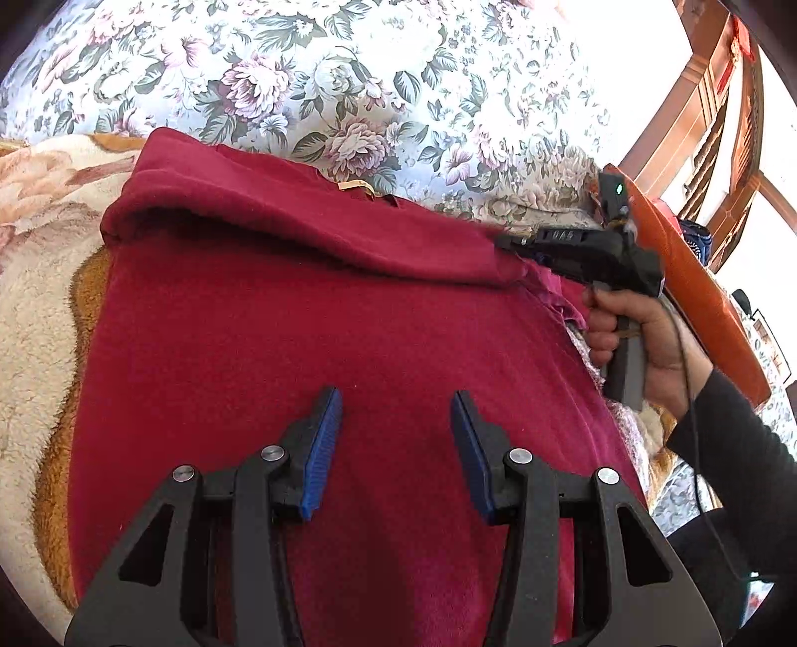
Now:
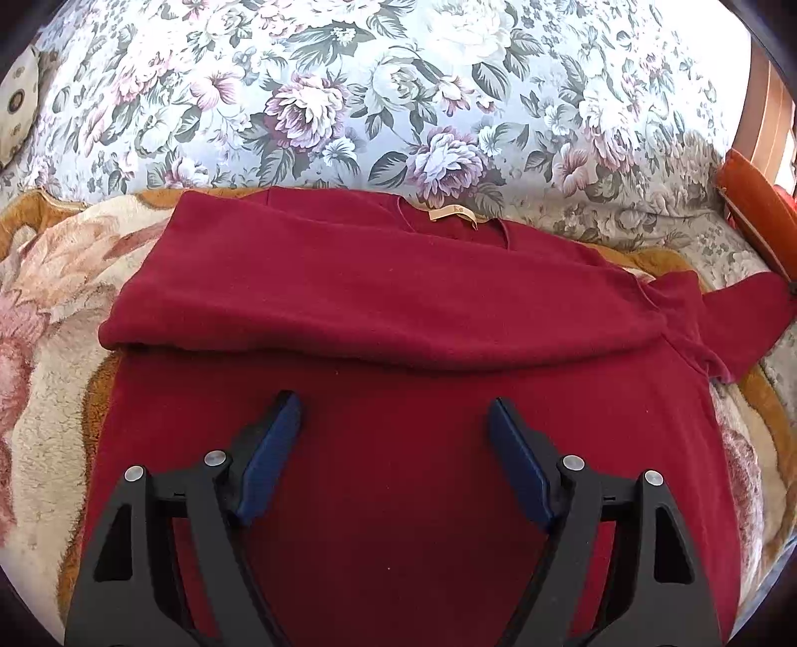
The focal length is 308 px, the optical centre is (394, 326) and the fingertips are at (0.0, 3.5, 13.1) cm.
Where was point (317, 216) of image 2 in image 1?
[259, 170]
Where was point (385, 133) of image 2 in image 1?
[314, 116]
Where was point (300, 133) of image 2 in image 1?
[246, 104]
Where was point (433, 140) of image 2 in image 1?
[350, 127]
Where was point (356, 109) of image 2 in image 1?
[296, 93]
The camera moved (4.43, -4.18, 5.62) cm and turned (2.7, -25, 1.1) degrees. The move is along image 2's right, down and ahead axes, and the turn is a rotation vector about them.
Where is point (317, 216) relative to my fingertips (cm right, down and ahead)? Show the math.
In image 1: (259, 170)
Lens distortion: too large to triangulate
Depth ≈ 21.1 cm
Right of the camera ≈ -5.7 cm
Down from the camera ≈ -8.1 cm
Offset = (right, down, depth) - fingertips = (-5.7, -8.1, 21.1) - (0.0, 3.5, 13.1) = (-5.7, -11.6, 8.0) cm
Would closing now pinch that exact spot? no
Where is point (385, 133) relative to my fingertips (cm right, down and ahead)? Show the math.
In image 1: (314, 116)
Lens distortion: too large to triangulate
Depth ≈ 25.7 cm
Right of the camera ≈ -0.9 cm
Down from the camera ≈ -18.7 cm
Offset = (right, down, depth) - fingertips = (-0.9, -18.7, 25.7) - (0.0, 3.5, 13.1) = (-0.9, -22.2, 12.6) cm
Would closing now pinch that exact spot? no
